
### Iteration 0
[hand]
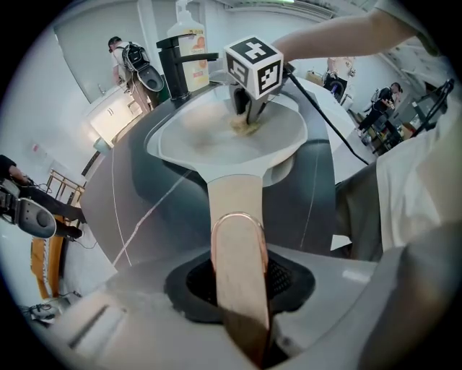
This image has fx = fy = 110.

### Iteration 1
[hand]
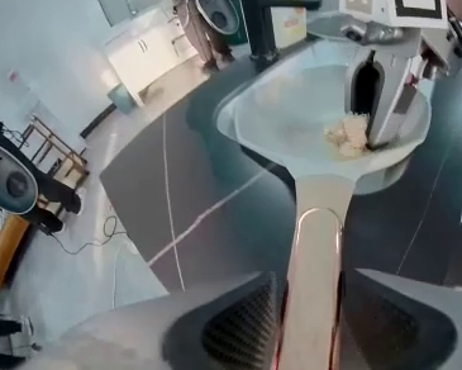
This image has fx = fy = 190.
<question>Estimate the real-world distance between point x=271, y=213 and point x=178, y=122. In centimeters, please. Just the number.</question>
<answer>24.1</answer>
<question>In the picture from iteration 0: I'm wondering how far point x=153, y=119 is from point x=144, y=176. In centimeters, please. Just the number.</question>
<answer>19.0</answer>
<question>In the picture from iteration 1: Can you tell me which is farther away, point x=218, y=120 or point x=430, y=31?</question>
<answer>point x=218, y=120</answer>
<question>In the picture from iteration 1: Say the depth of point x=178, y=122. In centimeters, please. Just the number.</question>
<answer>34.2</answer>
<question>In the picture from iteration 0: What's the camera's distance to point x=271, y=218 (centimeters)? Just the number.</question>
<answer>12.7</answer>
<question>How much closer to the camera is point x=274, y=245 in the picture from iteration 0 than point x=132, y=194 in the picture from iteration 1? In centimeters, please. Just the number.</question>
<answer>17.5</answer>
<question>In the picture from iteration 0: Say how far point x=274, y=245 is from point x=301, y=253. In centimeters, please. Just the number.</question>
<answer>3.7</answer>
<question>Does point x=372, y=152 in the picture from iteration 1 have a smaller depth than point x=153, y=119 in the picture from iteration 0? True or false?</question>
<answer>true</answer>
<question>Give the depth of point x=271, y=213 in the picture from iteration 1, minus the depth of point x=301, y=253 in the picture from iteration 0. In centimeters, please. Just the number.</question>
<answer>9.7</answer>
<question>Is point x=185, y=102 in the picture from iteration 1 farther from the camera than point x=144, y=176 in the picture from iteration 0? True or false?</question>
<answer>true</answer>
